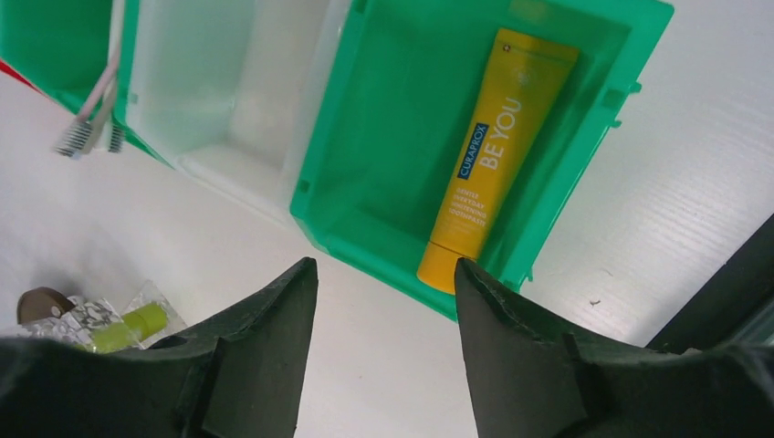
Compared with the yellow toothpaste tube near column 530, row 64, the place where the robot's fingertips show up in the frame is lower.
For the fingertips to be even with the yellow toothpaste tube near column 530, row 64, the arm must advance 4.6 in.
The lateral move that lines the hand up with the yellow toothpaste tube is 3.0 in to the right.
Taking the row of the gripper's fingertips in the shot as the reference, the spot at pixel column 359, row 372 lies below it.
